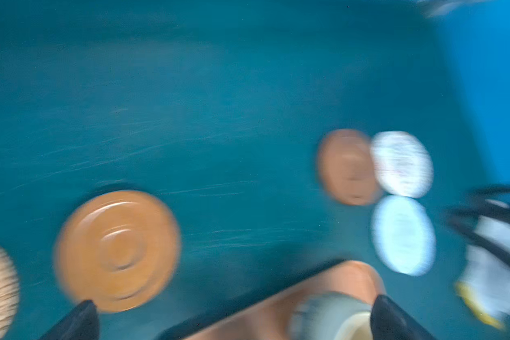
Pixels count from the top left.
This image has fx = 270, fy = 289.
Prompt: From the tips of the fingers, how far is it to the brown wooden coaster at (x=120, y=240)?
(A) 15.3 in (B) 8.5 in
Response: B

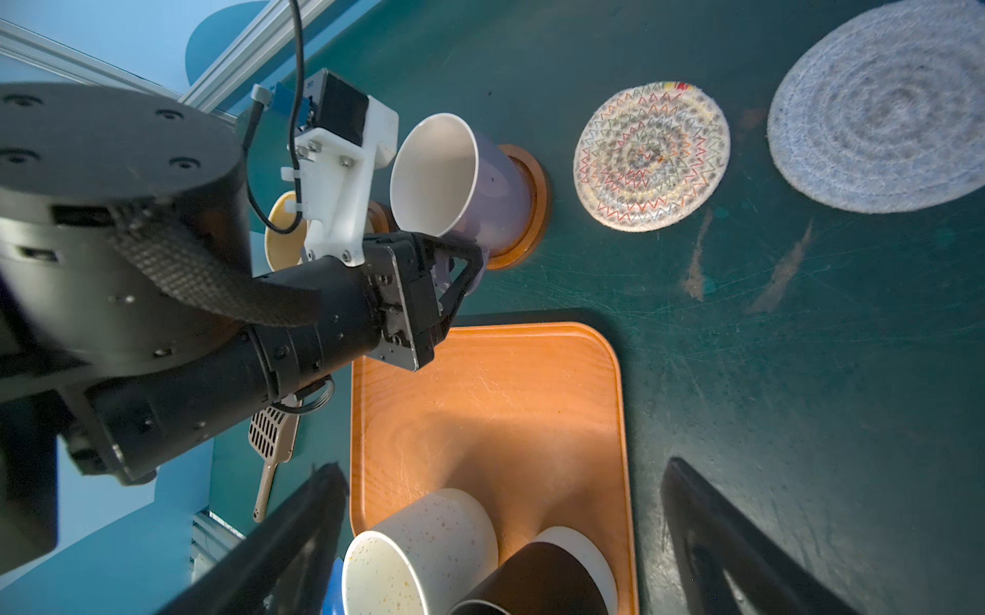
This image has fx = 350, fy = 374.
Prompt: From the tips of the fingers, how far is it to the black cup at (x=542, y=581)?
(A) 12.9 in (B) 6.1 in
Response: B

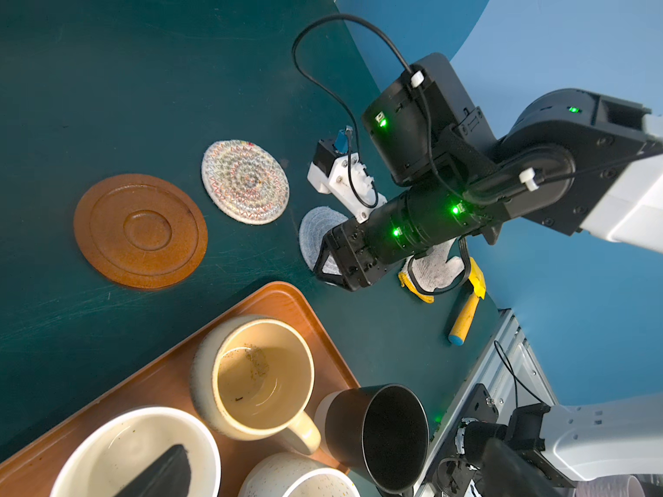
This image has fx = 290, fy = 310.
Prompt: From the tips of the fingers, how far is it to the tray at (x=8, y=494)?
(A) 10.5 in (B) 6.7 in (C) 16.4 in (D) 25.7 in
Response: A

